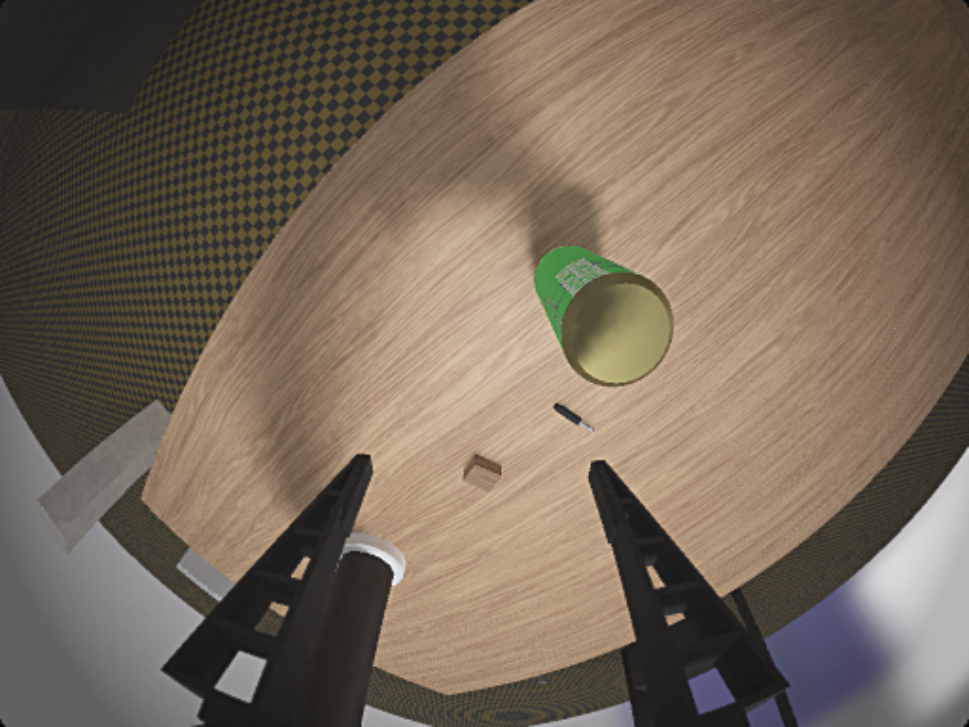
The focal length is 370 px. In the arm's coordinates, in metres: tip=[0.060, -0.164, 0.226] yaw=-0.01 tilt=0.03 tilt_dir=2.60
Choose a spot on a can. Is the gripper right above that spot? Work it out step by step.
Can: pixel (604, 315)
Going straight down, the gripper lands at: (491, 316)
Error right in the picture ≈ 0.048 m
Error up in the picture ≈ 0.040 m
Picture right, in the arm's axes = (cos(yaw), sin(yaw)) = (cos(-0.01), sin(-0.01)) = (1.000, -0.010)
Picture up, in the arm's axes = (-sin(yaw), cos(yaw)) = (0.010, 1.000)
Move = error right × picture right + error up × picture up = 0.048 × (1.000, -0.010) + 0.040 × (0.010, 1.000) = (0.048, 0.040) m
Target = tip + move = (0.060, -0.164) + (0.048, 0.040) = (0.108, -0.124) m
Length of the move = √(0.048² + 0.040²) = 0.062 m
Lined up (within 0.02 m)? 0.062 ≥ 0.02, so no
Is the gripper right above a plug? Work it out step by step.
Plug: pixel (572, 417)
Going straight down, the gripper lands at: (491, 316)
Error right in the picture ≈ 0.073 m
Error up in the picture ≈ -0.083 m
Picture right, in the arm's axes = (cos(yaw), sin(yaw)) = (cos(-0.01), sin(-0.01)) = (1.000, -0.010)
Picture up, in the arm's axes = (-sin(yaw), cos(yaw)) = (0.010, 1.000)
Move = error right × picture right + error up × picture up = 0.073 × (1.000, -0.010) + (-0.083) × (0.010, 1.000) = (0.072, -0.084) m
Target = tip + move = (0.060, -0.164) + (0.072, -0.084) = (0.132, -0.248) m
Length of the move = √(0.072² + (-0.084)²) = 0.111 m
Lined up (within 0.02 m)? 0.111 ≥ 0.02, so no
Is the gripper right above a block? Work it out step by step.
Block: pixel (481, 474)
Going straight down, the gripper lands at: (491, 316)
Error right in the picture ≈ -0.004 m
Error up in the picture ≈ -0.142 m
Picture right, in the arm's axes = (cos(yaw), sin(yaw)) = (cos(-0.01), sin(-0.01)) = (1.000, -0.010)
Picture up, in the arm's axes = (-sin(yaw), cos(yaw)) = (0.010, 1.000)
Move = error right × picture right + error up × picture up = -0.004 × (1.000, -0.010) + (-0.142) × (0.010, 1.000) = (-0.005, -0.142) m
Target = tip + move = (0.060, -0.164) + (-0.005, -0.142) = (0.055, -0.306) m
Length of the move = √((-0.005)² + (-0.142)²) = 0.142 m
Lined up (within 0.02 m)? 0.142 ≥ 0.02, so no
